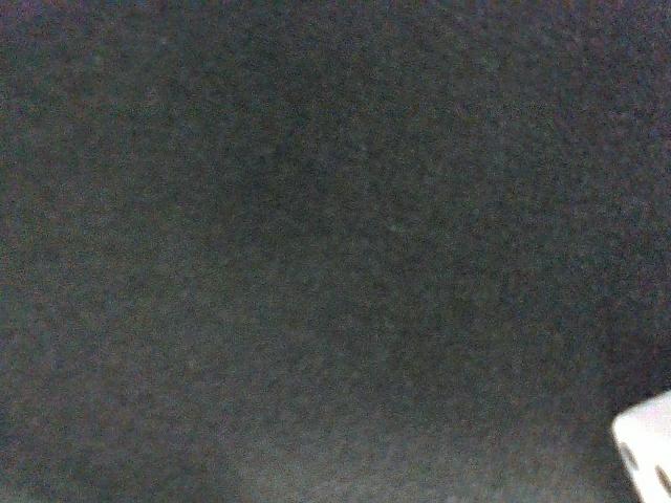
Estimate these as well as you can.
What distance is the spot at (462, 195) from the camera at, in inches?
3.0 in
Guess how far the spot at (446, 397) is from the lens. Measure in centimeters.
7.6 cm
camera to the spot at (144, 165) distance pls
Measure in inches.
3.0 in
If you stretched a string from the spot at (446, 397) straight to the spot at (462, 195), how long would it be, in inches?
1.0 in
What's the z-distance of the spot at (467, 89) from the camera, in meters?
0.077 m
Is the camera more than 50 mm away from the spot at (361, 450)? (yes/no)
yes
